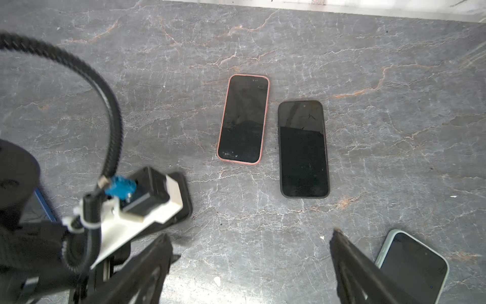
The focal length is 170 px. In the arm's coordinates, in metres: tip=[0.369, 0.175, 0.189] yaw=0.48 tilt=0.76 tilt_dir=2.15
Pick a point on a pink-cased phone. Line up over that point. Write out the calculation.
Pink-cased phone: at (220, 157)
Spot straight below the gripper: (258, 215)
Gap right in the picture ~ -0.061 m
Gap up in the picture ~ 0.085 m
Picture right, in the arm's axes = (cos(yaw), sin(yaw)) = (cos(0.48), sin(0.48)) = (0.887, 0.462)
Picture up, in the arm's axes = (-sin(yaw), cos(yaw)) = (-0.462, 0.887)
Move = gap right * picture right + gap up * picture up = -0.061 * (0.887, 0.462) + 0.085 * (-0.462, 0.887) = (-0.093, 0.047) m
New position = tip + move = (0.369, 0.175) + (-0.093, 0.047) = (0.276, 0.222) m
Distance to move = sqrt((-0.093)**2 + 0.047**2) = 0.104 m
Lined up already (within 0.02 m)? 0.104 >= 0.02, so no
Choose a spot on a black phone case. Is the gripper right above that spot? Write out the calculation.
Black phone case: at (318, 101)
Spot straight below the gripper: (258, 215)
Gap right in the picture ~ 0.104 m
Gap up in the picture ~ 0.169 m
Picture right, in the arm's axes = (cos(yaw), sin(yaw)) = (cos(0.48), sin(0.48)) = (0.887, 0.462)
Picture up, in the arm's axes = (-sin(yaw), cos(yaw)) = (-0.462, 0.887)
Move = gap right * picture right + gap up * picture up = 0.104 * (0.887, 0.462) + 0.169 * (-0.462, 0.887) = (0.014, 0.198) m
New position = tip + move = (0.369, 0.175) + (0.014, 0.198) = (0.383, 0.373) m
Distance to move = sqrt(0.014**2 + 0.198**2) = 0.198 m
Lined up (within 0.02 m)? 0.198 >= 0.02, so no
